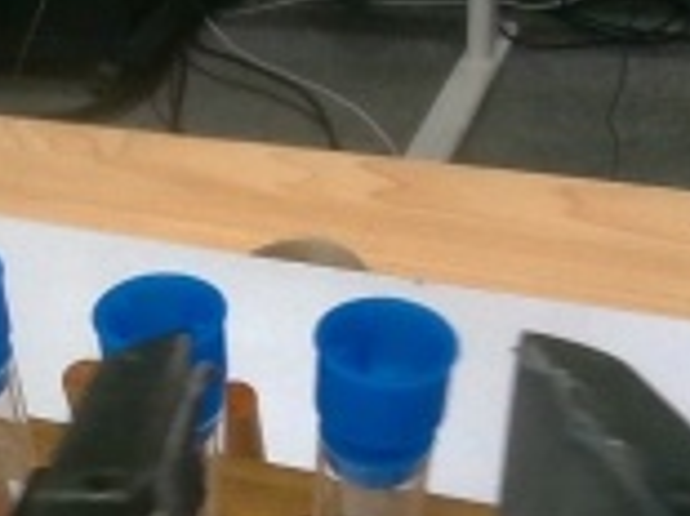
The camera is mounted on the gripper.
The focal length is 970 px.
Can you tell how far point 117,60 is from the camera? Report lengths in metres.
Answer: 1.665 metres
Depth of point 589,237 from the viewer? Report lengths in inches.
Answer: 14.2 inches
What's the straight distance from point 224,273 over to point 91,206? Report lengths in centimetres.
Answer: 10.1 centimetres
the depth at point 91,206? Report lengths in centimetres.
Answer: 39.6 centimetres
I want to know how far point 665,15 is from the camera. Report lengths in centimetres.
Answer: 185.2 centimetres
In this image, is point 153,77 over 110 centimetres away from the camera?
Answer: yes
